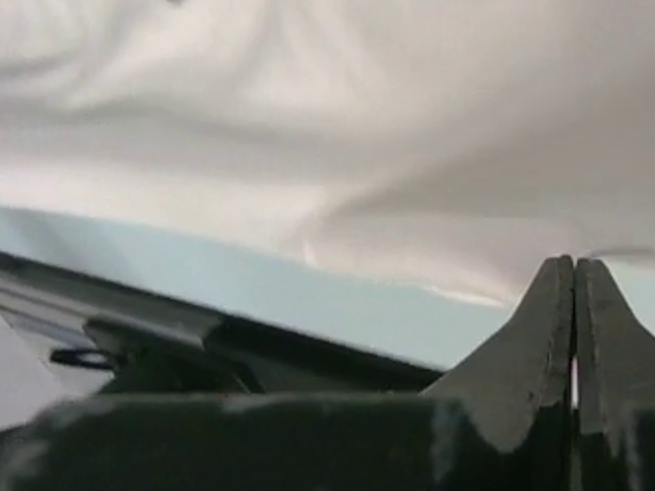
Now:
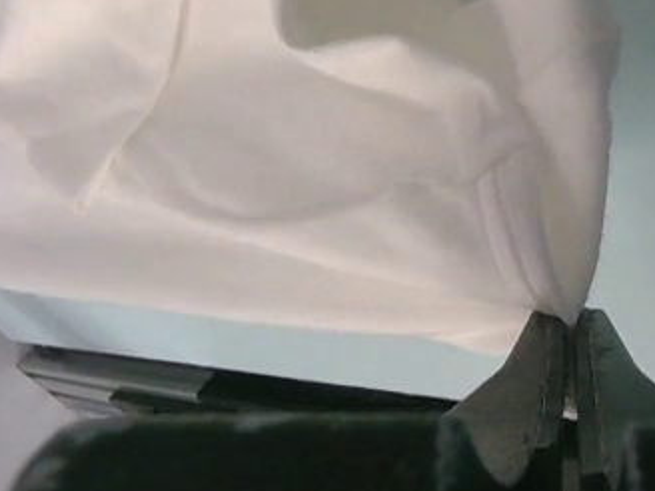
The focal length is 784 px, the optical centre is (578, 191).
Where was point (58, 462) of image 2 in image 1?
on the gripper
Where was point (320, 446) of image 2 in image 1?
on the gripper
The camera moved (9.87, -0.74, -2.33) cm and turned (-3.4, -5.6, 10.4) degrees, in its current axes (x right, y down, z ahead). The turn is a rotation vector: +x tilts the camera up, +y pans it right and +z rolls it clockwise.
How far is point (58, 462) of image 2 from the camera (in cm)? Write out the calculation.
In image 1: it moves with the camera, so can't triangulate
Estimated depth: about 3.5 cm
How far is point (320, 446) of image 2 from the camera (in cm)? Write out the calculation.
In image 1: it moves with the camera, so can't triangulate
Estimated depth: about 3.5 cm
